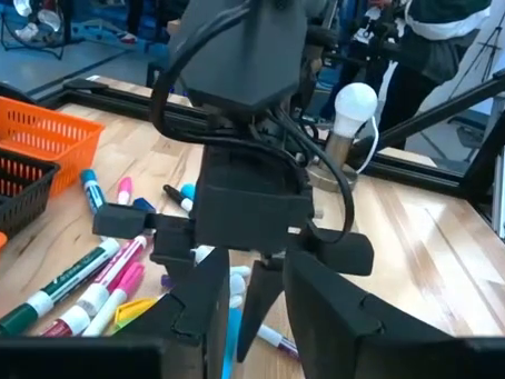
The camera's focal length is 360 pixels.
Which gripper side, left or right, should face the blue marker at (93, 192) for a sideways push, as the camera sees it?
left
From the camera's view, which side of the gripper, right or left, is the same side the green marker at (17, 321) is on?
left
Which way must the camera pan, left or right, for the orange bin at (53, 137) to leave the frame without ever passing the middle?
right
